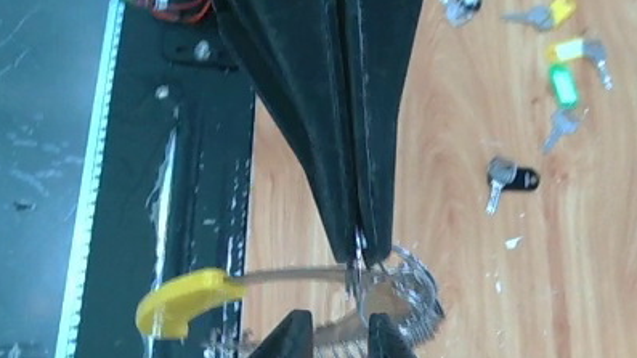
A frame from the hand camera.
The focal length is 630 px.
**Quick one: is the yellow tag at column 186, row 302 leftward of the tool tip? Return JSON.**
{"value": true}

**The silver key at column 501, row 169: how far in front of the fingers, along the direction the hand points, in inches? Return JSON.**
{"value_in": 13.0}

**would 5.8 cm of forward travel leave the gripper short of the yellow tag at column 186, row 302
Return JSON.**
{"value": false}

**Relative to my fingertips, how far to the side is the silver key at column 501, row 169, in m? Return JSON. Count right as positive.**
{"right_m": 0.127}

